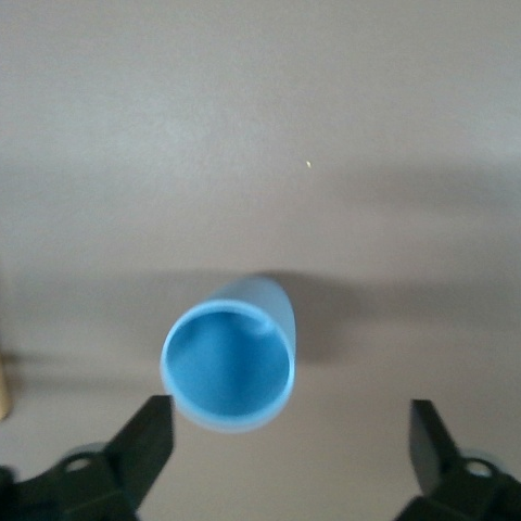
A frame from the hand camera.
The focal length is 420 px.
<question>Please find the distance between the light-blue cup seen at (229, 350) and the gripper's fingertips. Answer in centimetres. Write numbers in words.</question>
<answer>Seventeen centimetres.</answer>
